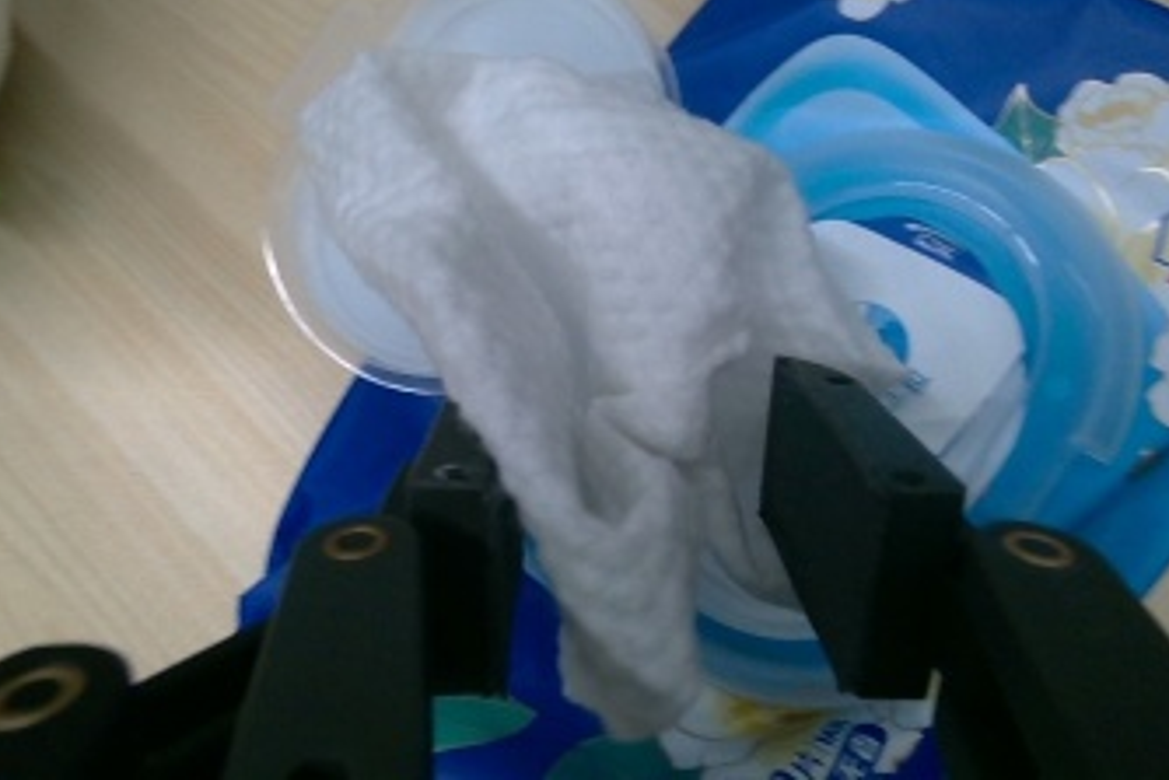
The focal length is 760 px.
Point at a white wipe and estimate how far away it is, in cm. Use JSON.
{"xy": [565, 292], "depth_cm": 9.1}
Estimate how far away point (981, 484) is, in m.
0.119
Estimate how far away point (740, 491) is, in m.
0.098
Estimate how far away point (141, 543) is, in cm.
18.1
